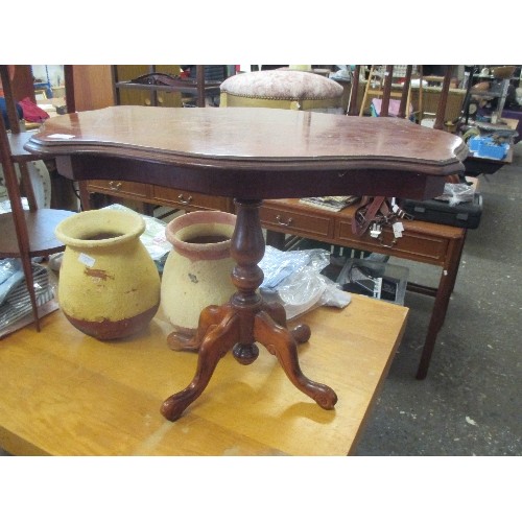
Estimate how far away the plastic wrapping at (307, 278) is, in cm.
105.7
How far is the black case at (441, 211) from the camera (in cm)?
133.0
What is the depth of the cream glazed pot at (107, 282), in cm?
83.1
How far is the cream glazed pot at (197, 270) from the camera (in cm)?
85.3
